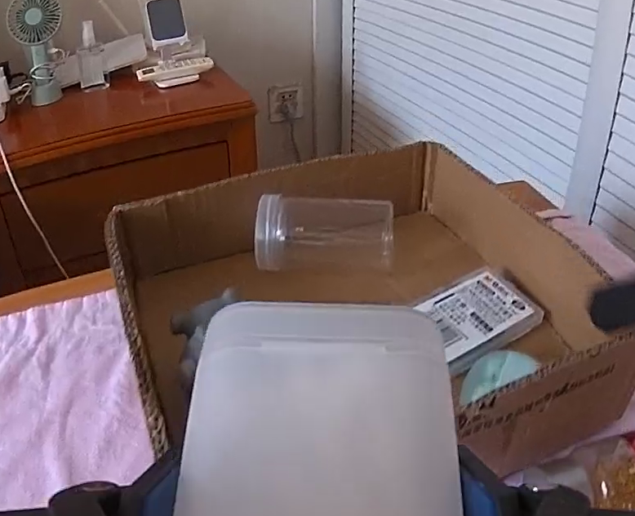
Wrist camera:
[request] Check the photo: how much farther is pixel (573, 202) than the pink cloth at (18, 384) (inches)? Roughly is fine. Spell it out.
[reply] fifteen inches
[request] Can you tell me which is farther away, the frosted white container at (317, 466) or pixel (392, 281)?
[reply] pixel (392, 281)
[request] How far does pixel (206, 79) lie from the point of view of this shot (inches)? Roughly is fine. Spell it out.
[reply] forty-one inches
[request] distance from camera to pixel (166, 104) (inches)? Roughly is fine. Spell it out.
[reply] thirty-seven inches
